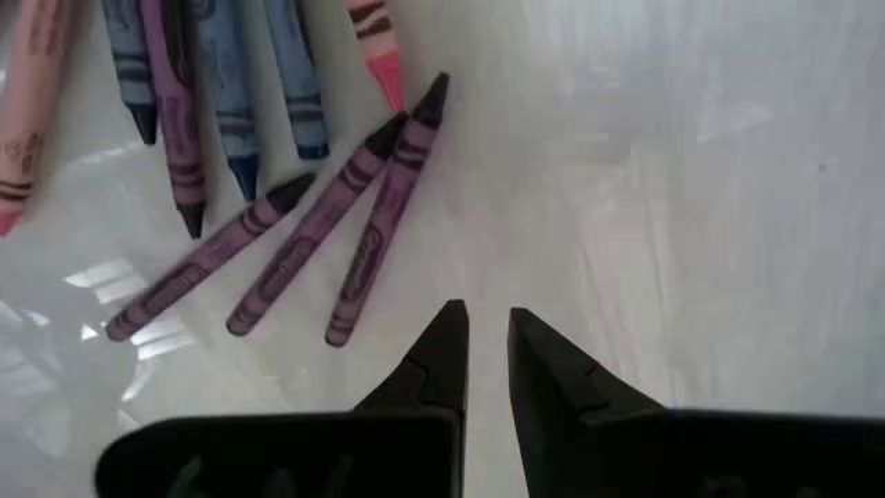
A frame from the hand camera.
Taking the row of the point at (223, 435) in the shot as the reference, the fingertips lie above it.
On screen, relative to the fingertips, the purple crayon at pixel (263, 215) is higher.
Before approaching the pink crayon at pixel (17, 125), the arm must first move 5 in left and 2 in up.
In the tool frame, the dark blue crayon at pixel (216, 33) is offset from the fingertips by 3 in left, 3 in up and 1 in forward.
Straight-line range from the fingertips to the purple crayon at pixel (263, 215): 3 in.
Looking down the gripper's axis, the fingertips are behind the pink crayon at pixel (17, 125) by 1 in.
